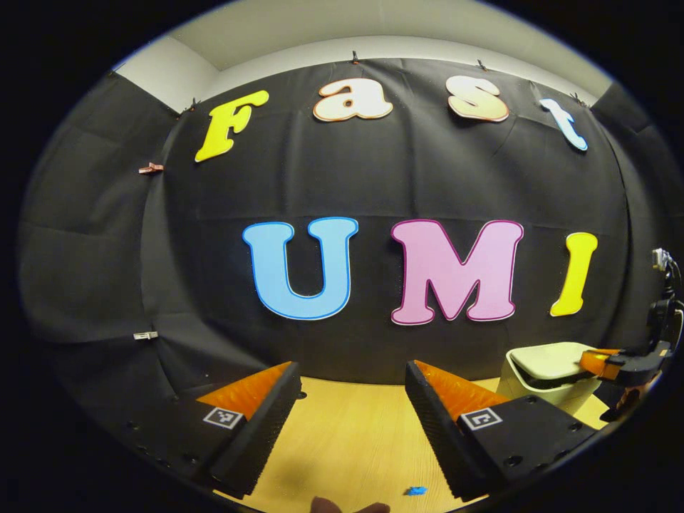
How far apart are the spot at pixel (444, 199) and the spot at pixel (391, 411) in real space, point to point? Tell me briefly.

Roughly 27.2 in.

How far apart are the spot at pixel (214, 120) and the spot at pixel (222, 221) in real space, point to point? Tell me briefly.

Roughly 21.6 in.

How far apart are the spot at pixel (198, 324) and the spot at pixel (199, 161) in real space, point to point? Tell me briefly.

Roughly 26.9 in.

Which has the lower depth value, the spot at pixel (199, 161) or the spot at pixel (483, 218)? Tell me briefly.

The spot at pixel (483, 218), I think.

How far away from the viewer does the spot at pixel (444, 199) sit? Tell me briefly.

That's 20.3 in.

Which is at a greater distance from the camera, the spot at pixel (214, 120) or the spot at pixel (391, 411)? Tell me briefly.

The spot at pixel (214, 120) is further.

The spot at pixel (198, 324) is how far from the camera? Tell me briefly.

That's 26.4 in.

